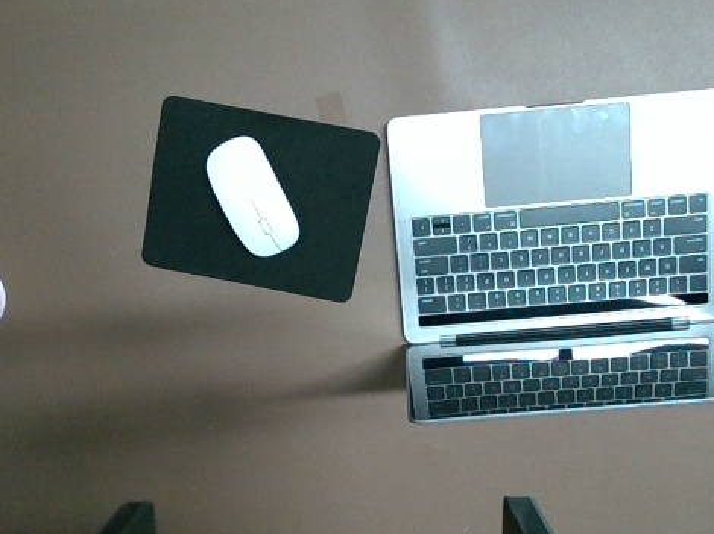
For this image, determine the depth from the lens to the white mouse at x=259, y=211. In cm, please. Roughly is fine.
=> 53 centimeters
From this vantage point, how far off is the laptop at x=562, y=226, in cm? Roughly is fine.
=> 54 centimeters
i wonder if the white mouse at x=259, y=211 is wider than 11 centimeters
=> no
